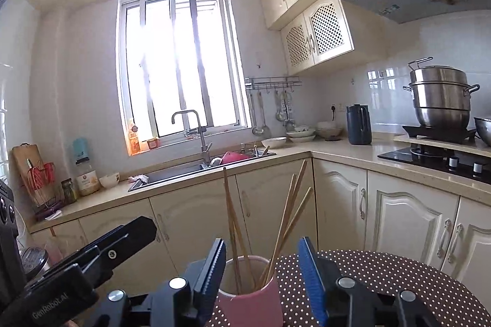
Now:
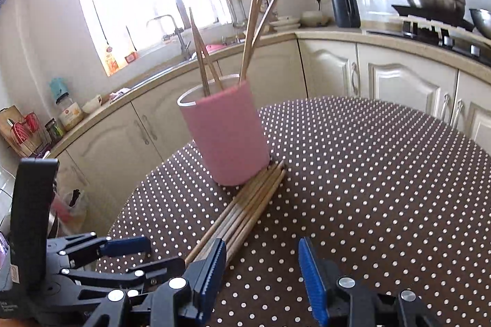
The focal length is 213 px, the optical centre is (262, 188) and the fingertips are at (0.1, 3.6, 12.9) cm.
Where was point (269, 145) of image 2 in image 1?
[283, 308]
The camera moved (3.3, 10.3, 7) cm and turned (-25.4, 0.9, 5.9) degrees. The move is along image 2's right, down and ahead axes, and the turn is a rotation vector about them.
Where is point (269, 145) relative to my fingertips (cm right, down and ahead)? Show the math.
Match in image 1: (283, 308)
Lens distortion: too large to triangulate
Depth by eye ≈ 30.5 cm
Right of the camera ≈ 1.1 cm
Down from the camera ≈ -6.3 cm
Offset = (right, down, depth) - fingertips = (1.1, -6.3, 30.5) - (0.1, 3.6, 12.9) = (1.0, -9.9, 17.6) cm
If I closed now, would that point be between the fingertips? no
